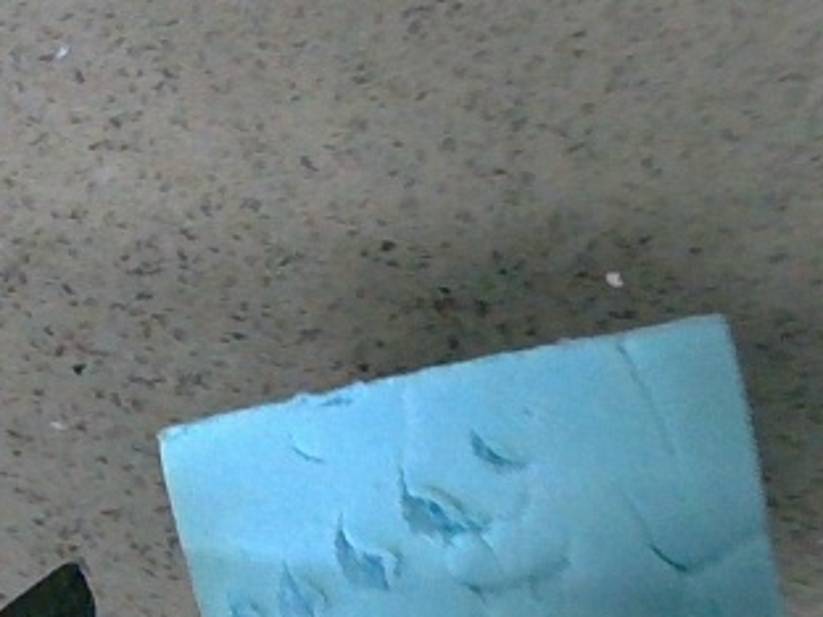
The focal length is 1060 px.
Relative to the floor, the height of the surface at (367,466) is twelve centimetres.
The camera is twenty-two centimetres above the floor.
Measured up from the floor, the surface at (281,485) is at twelve centimetres.
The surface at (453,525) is twelve centimetres above the floor.
